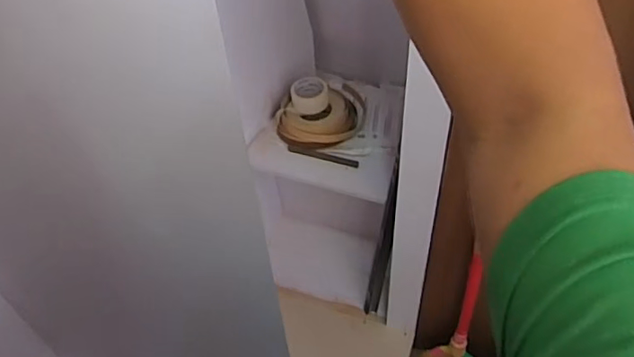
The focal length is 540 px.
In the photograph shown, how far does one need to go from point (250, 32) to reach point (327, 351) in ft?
2.988

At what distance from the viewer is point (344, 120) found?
144.2cm

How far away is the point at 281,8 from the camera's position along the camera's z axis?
135.2cm

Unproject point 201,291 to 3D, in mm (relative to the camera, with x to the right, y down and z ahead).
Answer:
(-175, 172, 821)

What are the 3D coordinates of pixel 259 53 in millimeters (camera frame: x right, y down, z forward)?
(-146, -316, 1366)

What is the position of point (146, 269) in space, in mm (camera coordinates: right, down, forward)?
(-253, 136, 806)

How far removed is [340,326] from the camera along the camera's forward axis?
1595 millimetres

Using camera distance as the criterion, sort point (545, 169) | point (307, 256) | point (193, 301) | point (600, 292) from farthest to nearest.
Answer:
point (307, 256) → point (193, 301) → point (545, 169) → point (600, 292)

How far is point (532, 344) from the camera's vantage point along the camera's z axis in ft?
0.767

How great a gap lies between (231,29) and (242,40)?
0.041 metres

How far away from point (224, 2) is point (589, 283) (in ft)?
3.907

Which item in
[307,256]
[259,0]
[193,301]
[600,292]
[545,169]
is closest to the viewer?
[600,292]

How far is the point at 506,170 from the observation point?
0.874 feet

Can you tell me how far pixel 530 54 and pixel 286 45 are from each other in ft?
3.910

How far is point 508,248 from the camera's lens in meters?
0.252

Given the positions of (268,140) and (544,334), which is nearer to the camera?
(544,334)

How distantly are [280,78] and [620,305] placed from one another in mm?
1260

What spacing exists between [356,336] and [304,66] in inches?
30.70

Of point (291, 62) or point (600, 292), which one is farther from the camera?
point (291, 62)

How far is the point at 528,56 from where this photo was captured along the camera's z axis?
256mm

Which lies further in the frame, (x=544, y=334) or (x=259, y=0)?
(x=259, y=0)

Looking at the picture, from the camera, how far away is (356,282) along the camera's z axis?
5.335 ft

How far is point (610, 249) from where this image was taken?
22.9 centimetres
